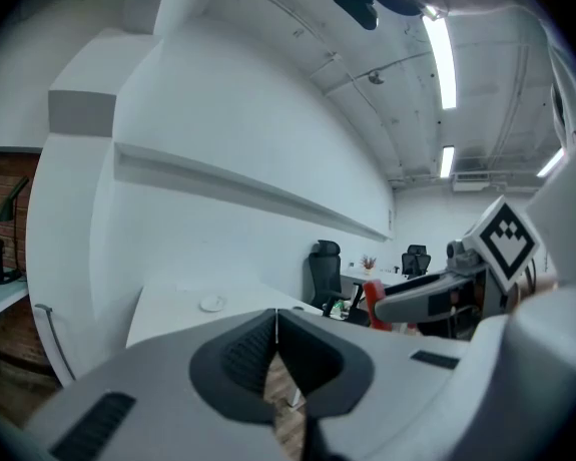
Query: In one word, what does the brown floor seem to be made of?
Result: Wood
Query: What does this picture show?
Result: A wide-angle view of a bright white room with a robot gripper in the foreground, a white table, dark office chairs, and a robotic arm bearing a black-and-white marker on the right.
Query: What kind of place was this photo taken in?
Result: It was taken indoors, in a white-walled office or lab space with ceiling strip lights.
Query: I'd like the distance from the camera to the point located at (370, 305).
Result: roughly 0.5 ft
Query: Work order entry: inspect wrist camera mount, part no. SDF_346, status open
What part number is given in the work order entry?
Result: SDF_346
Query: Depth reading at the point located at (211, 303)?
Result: roughly 2.1 ft
